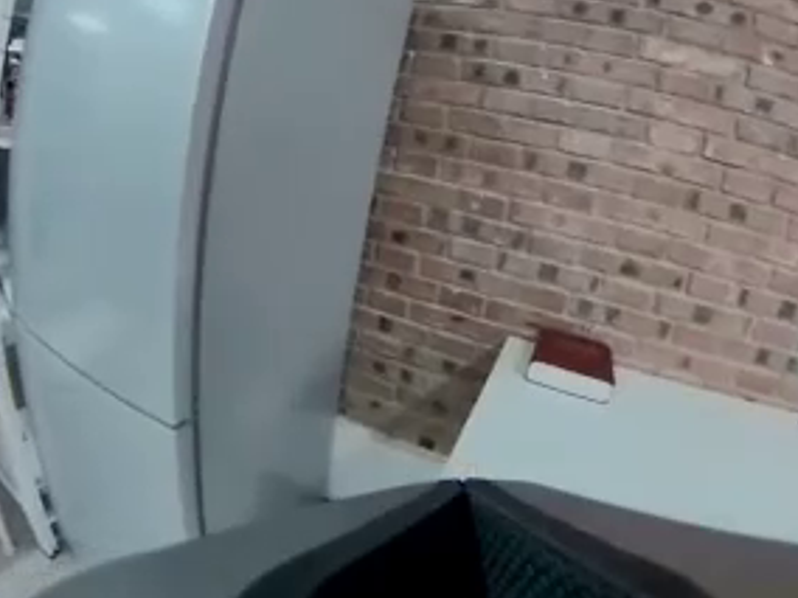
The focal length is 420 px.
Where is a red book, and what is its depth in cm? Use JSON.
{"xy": [566, 360], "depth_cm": 79.4}
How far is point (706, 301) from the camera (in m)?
0.869
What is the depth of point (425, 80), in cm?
94.0
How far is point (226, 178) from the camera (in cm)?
50.1
